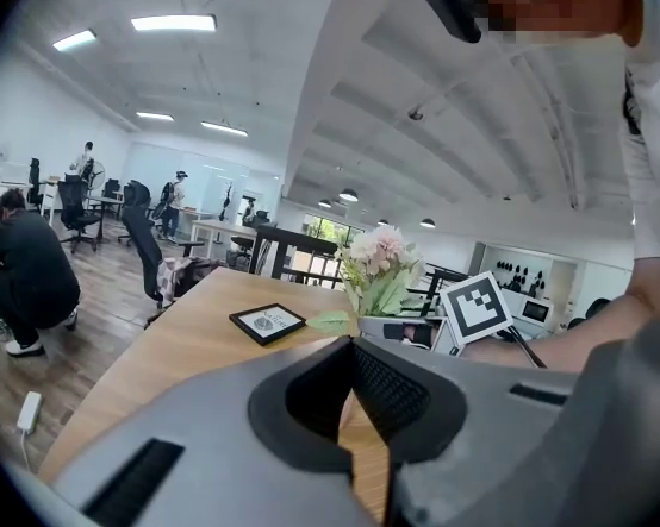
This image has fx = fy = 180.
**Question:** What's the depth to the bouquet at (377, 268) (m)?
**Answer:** 0.27

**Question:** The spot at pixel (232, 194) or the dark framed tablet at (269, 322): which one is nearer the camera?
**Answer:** dark framed tablet at (269, 322)

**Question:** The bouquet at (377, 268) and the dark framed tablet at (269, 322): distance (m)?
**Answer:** 0.39

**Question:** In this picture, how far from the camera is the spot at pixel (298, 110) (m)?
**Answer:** 1.38

